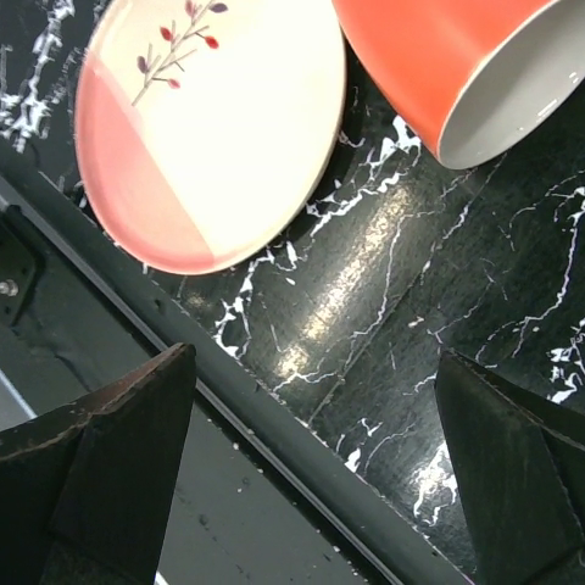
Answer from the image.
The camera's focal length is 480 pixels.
(1) Which side of centre would the orange mug appear on in a copy of this photo wrongly mirrored left-to-right once, left or right? Return JSON.
Solution: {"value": "left"}
(2) If this image were projected onto a see-through screen, is the orange mug on the right or left for viewers on the projector's side? Return JSON.
Solution: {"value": "right"}
